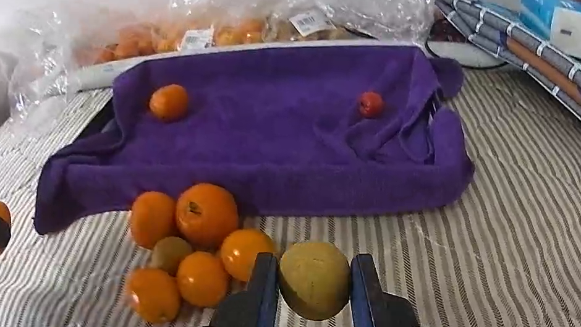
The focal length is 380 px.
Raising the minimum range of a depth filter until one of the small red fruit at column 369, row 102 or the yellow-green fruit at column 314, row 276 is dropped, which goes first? the yellow-green fruit
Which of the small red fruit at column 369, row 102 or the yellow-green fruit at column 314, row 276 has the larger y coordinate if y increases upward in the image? the small red fruit
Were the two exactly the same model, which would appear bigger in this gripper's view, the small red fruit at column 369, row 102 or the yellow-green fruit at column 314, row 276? the yellow-green fruit
